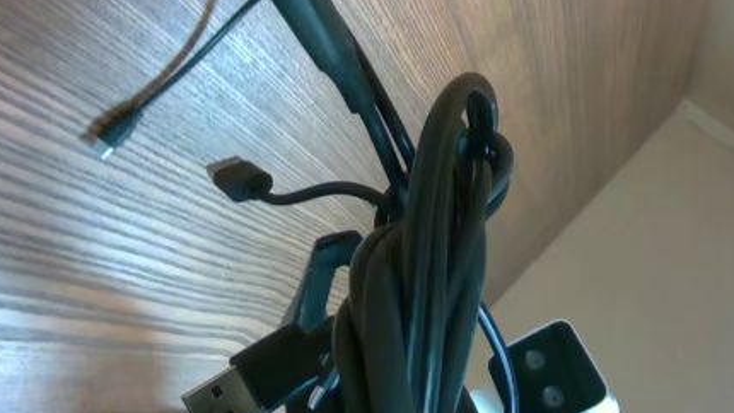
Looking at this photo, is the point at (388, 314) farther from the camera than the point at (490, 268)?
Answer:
no
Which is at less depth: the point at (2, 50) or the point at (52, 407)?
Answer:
the point at (2, 50)
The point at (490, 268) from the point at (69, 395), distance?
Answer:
22.0 inches
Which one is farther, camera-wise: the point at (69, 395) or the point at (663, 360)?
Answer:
the point at (663, 360)
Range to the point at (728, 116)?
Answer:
33.2 inches
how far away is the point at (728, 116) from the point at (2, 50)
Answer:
37.6 inches
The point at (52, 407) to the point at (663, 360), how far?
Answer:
31.4 inches
